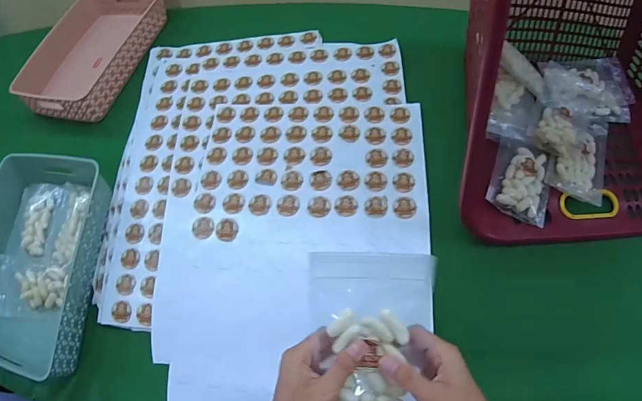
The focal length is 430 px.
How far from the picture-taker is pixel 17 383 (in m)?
0.457

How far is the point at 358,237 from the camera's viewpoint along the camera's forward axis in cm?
54.4

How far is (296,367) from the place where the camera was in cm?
32.6

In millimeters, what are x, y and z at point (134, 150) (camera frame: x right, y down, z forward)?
(-298, -77, 628)

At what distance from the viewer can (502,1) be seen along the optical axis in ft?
0.924

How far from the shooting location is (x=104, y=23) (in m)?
0.782

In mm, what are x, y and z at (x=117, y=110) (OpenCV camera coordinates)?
(-363, -155, 677)

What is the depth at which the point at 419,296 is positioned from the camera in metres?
0.330

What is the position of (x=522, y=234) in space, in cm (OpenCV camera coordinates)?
(27.0, 4.8, 52.5)

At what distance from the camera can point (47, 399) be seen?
1.534ft

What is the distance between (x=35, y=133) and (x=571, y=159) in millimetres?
947

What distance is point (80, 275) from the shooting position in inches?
19.84

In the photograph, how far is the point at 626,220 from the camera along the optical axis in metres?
0.505
